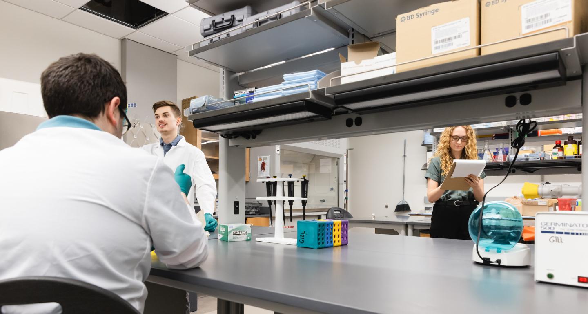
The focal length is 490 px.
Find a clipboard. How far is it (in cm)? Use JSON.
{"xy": [462, 179], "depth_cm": 267.1}
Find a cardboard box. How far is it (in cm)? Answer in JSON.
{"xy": [366, 62], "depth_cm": 268.1}
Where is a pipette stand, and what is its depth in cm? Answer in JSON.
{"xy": [279, 212], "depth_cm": 301.8}
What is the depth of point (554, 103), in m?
2.366
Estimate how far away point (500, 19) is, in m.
2.242
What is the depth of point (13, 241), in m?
1.687
